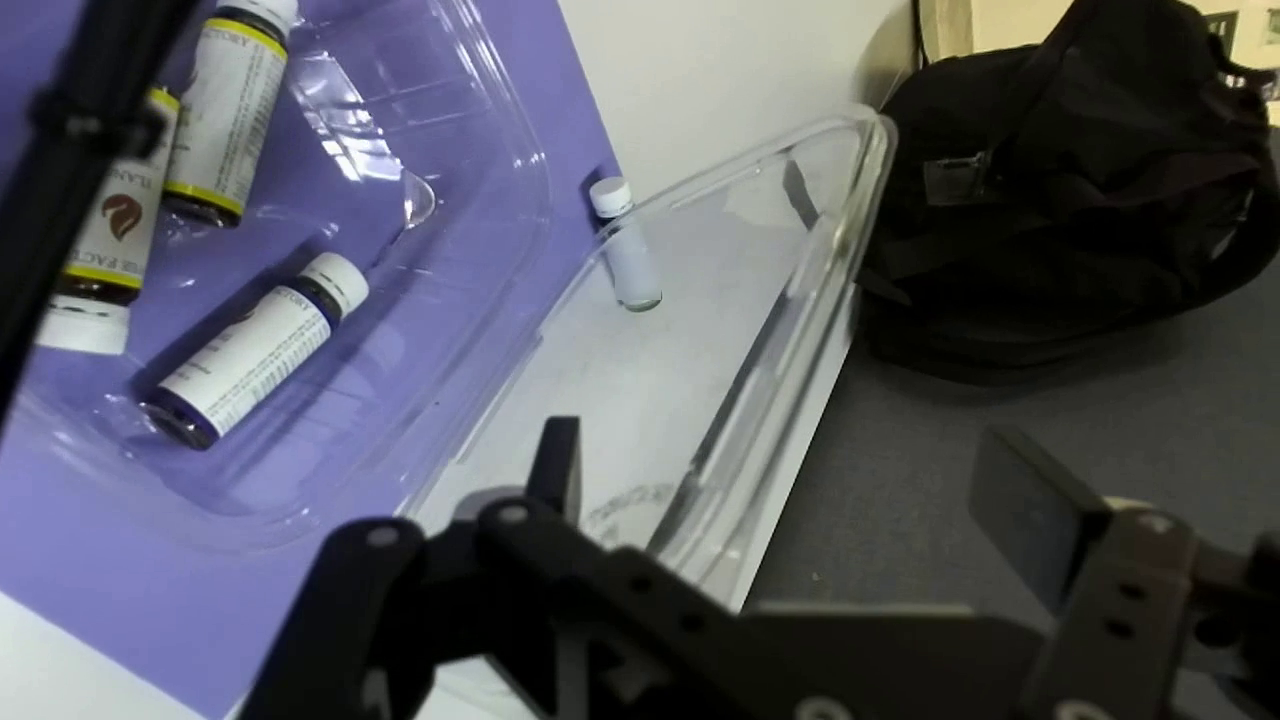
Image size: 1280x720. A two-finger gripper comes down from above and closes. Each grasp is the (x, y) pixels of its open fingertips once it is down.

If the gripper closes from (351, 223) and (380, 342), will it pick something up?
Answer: No

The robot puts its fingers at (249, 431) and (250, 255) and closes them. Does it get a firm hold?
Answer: Yes

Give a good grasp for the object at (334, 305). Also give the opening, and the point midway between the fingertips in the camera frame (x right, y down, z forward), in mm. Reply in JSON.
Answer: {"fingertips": [[211, 288], [294, 385]], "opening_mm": 45, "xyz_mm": [-135, -9, 256]}

